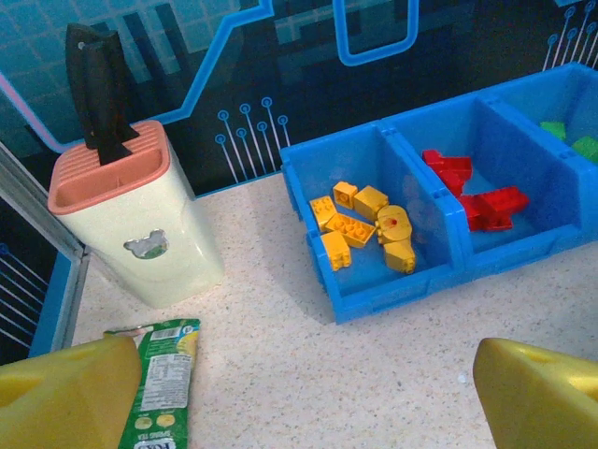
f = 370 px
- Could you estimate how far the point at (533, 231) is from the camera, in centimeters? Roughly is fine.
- Around 47 cm.
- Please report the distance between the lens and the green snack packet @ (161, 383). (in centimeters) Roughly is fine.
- Around 40 cm.
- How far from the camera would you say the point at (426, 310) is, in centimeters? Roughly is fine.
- Around 43 cm.
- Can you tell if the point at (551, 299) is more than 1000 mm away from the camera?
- No.
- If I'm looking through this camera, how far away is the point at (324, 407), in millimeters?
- Around 380 mm.
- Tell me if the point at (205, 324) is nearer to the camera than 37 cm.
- No.
